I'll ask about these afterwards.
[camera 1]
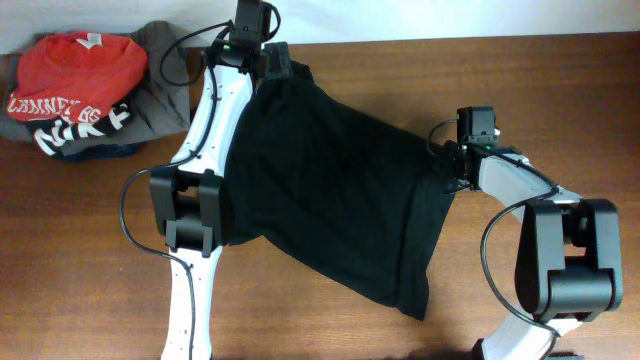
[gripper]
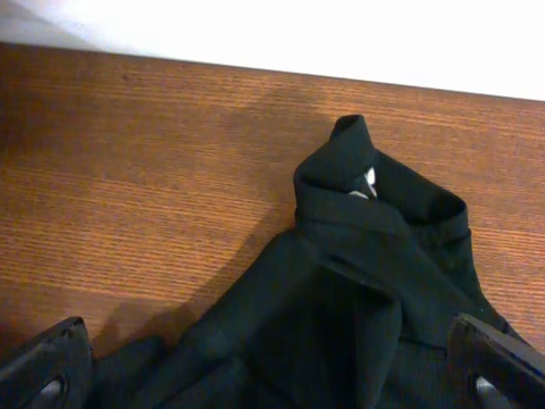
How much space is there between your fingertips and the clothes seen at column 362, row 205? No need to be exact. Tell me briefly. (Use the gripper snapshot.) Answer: The clothes seen at column 362, row 205 is located 5 inches from the end effector's fingertips.
